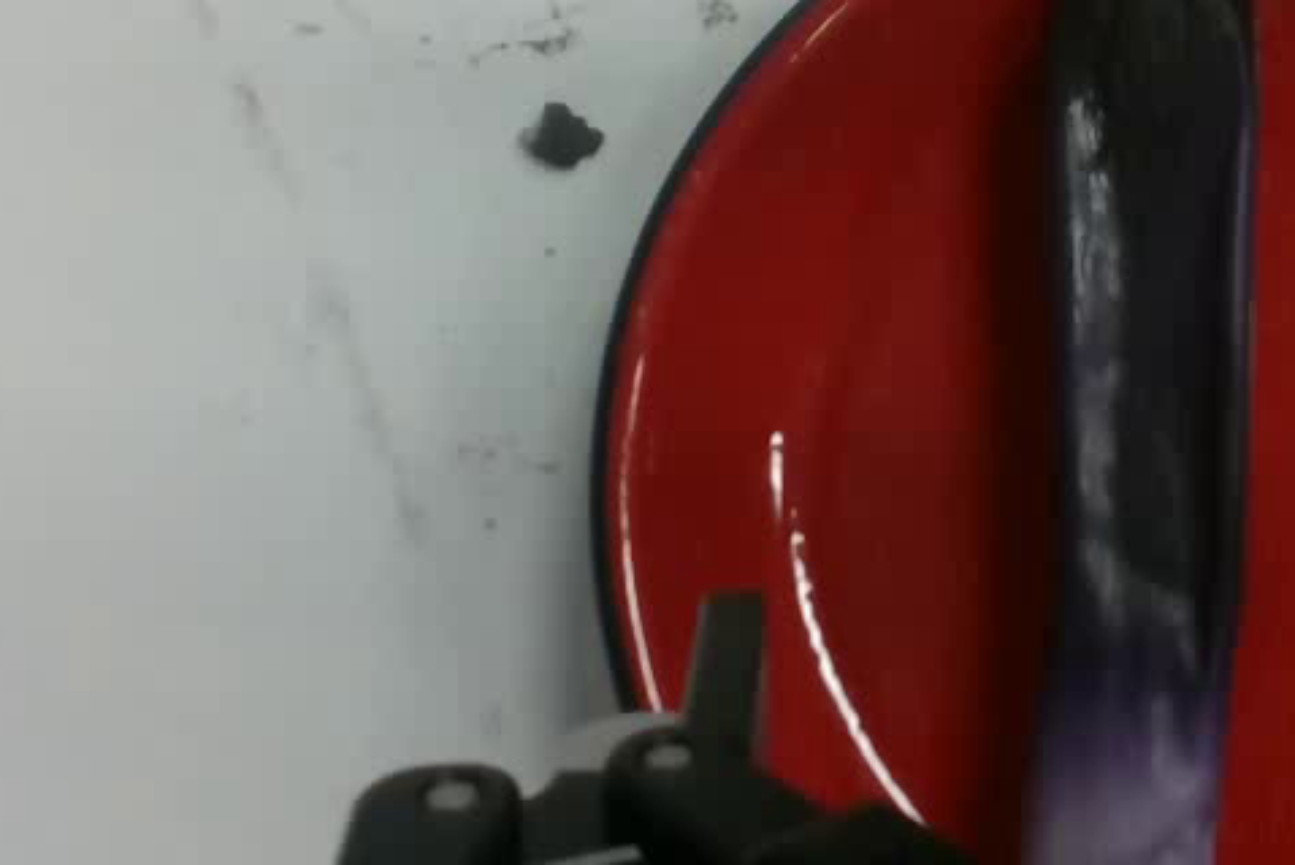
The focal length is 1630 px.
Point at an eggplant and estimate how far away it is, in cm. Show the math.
Position in the image: (1152, 44)
Endpoints: (1058, 419), (1248, 425)
Apparent span = sqrt((1248 - 1058)**2 + (425 - 419)**2) = 190 px
True span ~ 3.0 cm
Depth = focal length * true span / apparent span = 1630 * 3.0 / 190 = 25.7 cm
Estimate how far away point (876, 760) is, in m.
0.286
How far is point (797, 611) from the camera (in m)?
0.294
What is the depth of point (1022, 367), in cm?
30.4
